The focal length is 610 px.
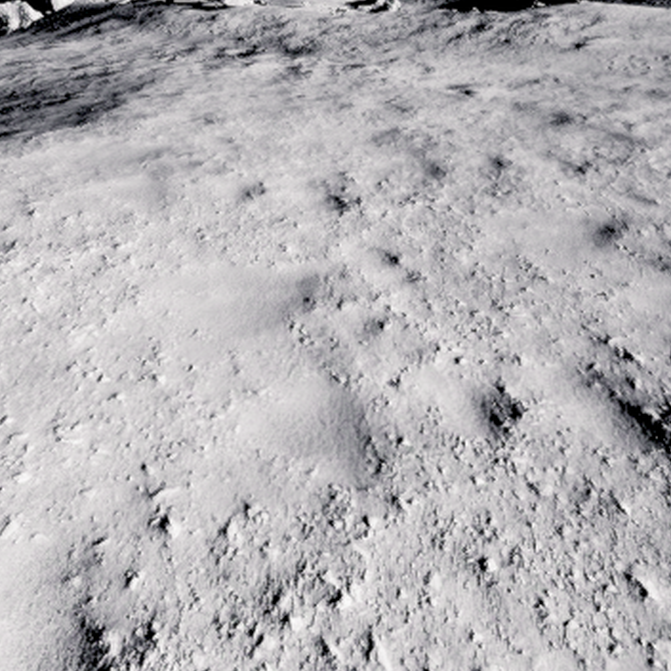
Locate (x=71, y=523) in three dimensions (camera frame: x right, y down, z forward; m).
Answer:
(-1.59, 1.13, 3.46)

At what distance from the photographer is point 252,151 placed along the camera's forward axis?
8949 millimetres

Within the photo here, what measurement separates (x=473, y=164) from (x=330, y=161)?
2.13 meters

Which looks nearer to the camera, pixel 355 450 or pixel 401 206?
pixel 355 450

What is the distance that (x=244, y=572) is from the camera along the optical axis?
3392 millimetres

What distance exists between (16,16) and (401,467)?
5855 cm

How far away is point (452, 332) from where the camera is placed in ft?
18.4

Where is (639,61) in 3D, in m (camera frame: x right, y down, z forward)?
(8.23, -7.58, 18.29)

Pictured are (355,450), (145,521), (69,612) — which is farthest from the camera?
(355,450)

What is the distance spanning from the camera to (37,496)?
3569mm

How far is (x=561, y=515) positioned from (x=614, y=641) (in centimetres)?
80

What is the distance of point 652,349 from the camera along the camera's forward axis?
18.6ft

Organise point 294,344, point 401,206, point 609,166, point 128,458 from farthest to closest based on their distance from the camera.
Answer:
1. point 609,166
2. point 401,206
3. point 294,344
4. point 128,458

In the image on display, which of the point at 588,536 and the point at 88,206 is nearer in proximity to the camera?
the point at 588,536

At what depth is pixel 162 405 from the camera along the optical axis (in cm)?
433

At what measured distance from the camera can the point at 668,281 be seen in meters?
6.71

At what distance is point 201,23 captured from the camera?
88.3ft

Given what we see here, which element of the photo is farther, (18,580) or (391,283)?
(391,283)

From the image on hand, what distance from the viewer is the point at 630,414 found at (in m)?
4.95

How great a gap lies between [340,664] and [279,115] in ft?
32.7

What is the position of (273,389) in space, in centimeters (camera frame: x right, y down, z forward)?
(-49, 41, 460)

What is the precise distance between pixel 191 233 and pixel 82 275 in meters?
1.32

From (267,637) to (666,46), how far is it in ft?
72.8
